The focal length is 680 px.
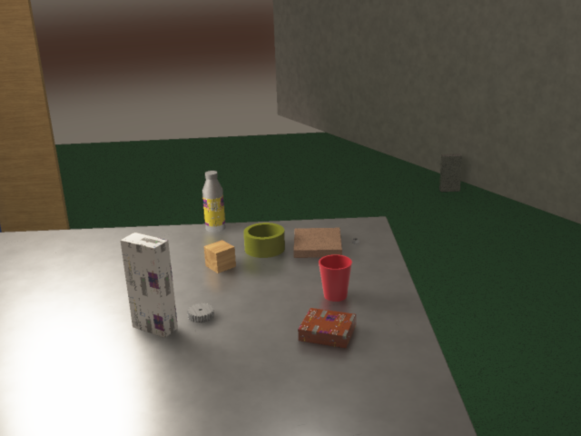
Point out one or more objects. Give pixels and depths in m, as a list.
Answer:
- box (327, 327): 1.242 m
- bottle (213, 203): 1.691 m
- cup (335, 276): 1.348 m
- gear (201, 312): 1.322 m

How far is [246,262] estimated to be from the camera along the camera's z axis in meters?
1.553

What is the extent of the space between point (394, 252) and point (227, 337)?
19.52 inches

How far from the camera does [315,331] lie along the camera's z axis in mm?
1230

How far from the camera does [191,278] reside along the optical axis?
4.888 feet

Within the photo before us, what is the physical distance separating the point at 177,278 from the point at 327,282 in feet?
1.145

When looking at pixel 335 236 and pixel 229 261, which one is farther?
pixel 335 236

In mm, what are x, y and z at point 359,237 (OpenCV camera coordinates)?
(167, 48, 1663)

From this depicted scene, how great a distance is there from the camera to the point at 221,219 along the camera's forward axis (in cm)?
171.8

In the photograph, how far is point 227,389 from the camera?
112.1cm

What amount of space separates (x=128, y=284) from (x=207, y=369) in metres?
0.232

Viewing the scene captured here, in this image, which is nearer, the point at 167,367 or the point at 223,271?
the point at 167,367

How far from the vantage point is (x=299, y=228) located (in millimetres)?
1674

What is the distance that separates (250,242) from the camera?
5.158ft

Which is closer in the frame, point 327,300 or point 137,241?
point 137,241

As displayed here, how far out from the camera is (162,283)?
1.233m

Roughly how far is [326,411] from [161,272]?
0.390 m

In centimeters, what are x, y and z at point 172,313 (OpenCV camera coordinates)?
(-22.5, 18.2, 127.5)
